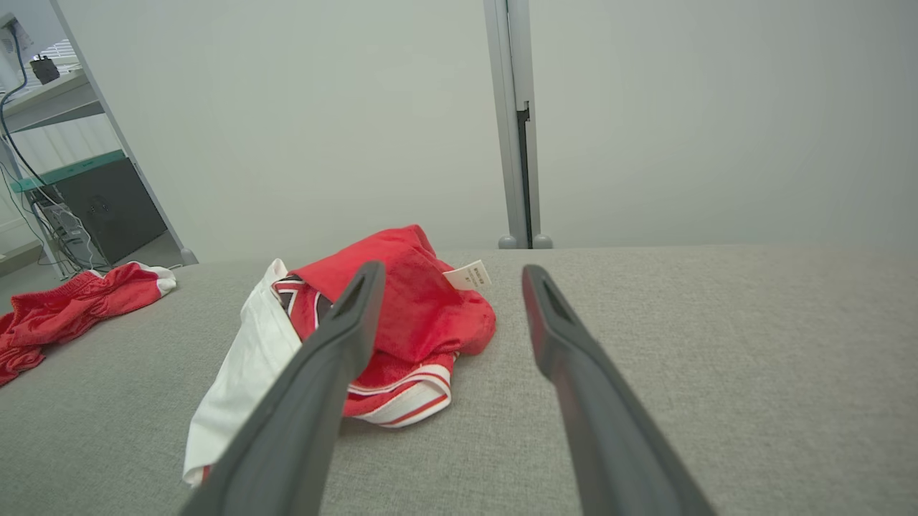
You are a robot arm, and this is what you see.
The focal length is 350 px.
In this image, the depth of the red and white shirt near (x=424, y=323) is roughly 257 mm.
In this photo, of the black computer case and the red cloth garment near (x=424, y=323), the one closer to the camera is the red cloth garment.
